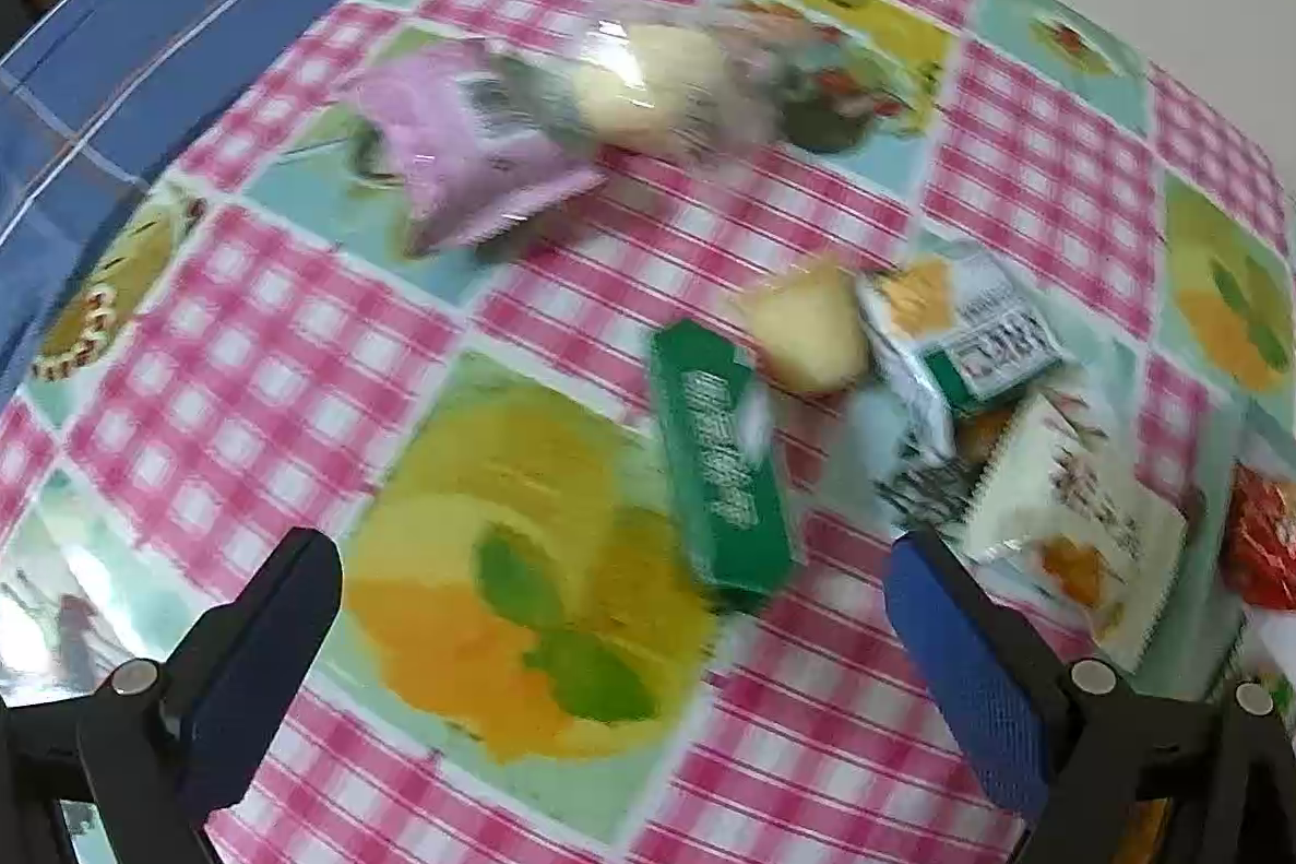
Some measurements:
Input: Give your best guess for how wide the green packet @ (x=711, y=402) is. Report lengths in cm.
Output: 2.6cm
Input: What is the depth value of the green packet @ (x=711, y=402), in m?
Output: 0.165m
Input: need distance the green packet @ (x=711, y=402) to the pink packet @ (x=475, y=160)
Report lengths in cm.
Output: 10.7cm
